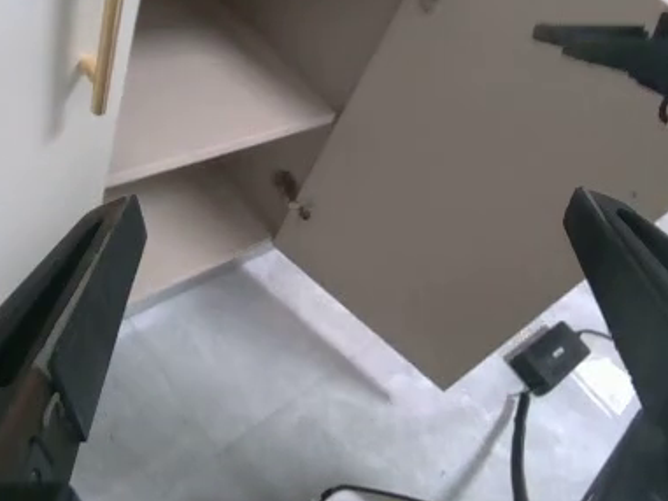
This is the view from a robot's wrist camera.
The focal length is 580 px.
[INFO] distant one of the surface at (225, 114), the surface at (300, 282): the surface at (300, 282)
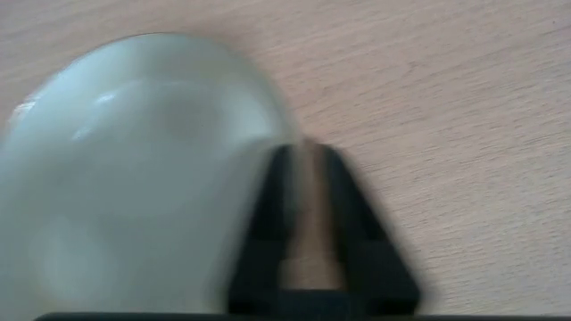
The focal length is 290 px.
[INFO] distant one of the surface at (138, 233), the surface at (445, 197): the surface at (138, 233)
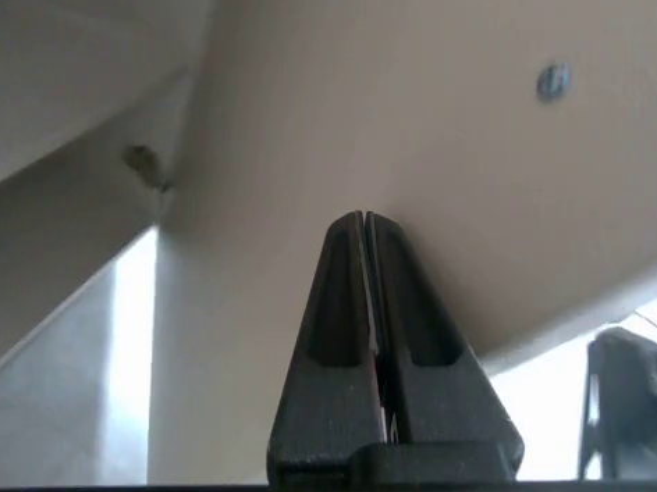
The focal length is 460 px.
[INFO] distant one of the surface at (92, 64), the surface at (86, 277): the surface at (86, 277)
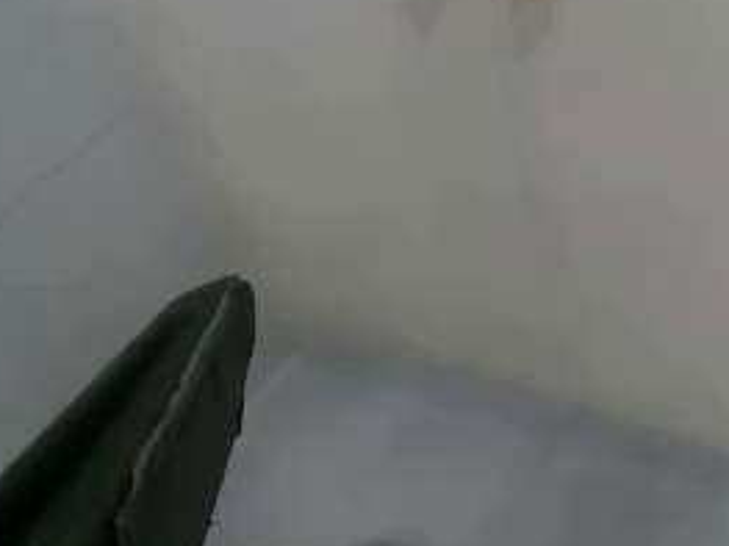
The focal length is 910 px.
[INFO] distant one of the surface at (134, 81), the surface at (431, 23): the surface at (134, 81)
